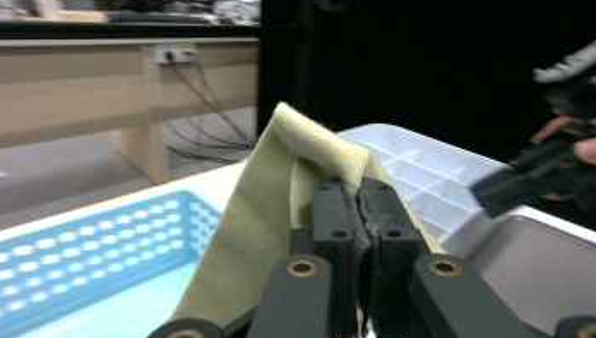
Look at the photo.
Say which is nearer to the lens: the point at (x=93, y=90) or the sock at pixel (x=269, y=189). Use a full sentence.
Of the point at (x=93, y=90) and the sock at pixel (x=269, y=189), nearest the camera position is the sock at pixel (x=269, y=189).
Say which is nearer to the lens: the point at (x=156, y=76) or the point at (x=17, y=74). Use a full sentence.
Of the point at (x=156, y=76) and the point at (x=17, y=74), nearest the camera position is the point at (x=17, y=74).
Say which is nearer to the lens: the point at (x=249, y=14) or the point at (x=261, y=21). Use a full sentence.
Of the point at (x=249, y=14) and the point at (x=261, y=21), nearest the camera position is the point at (x=261, y=21).
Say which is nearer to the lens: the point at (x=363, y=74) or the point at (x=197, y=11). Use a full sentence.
Of the point at (x=363, y=74) and the point at (x=197, y=11), nearest the camera position is the point at (x=363, y=74).
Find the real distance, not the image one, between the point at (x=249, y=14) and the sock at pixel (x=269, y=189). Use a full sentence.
Measured in 3D, the distance from the point at (x=249, y=14) to the sock at pixel (x=269, y=189) is 1.98 m.
